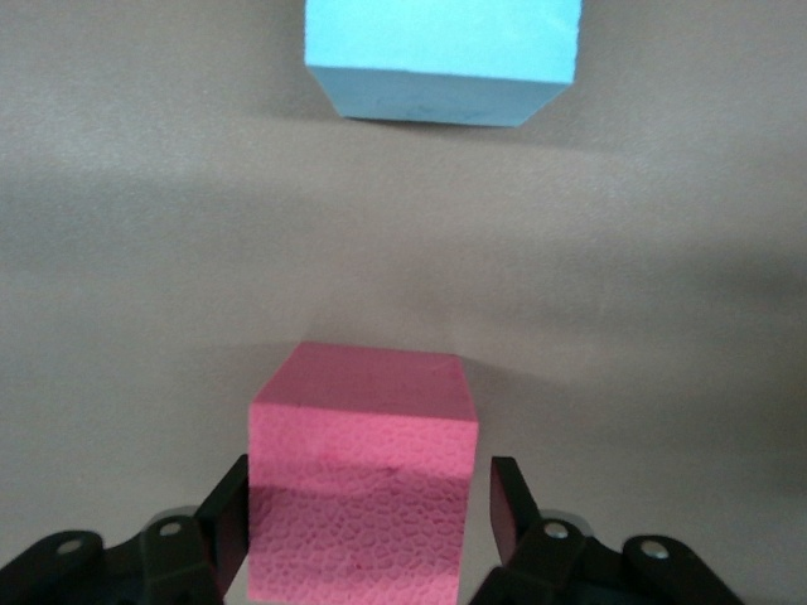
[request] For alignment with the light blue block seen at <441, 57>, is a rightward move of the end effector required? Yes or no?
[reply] Yes.
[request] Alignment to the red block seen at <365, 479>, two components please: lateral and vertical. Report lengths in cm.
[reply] Left by 0.1cm; up by 2.0cm.
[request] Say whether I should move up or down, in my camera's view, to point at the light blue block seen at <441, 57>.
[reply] Up.
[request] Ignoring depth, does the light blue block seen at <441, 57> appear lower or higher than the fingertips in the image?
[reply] Higher.
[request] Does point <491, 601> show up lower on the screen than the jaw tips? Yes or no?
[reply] Yes.
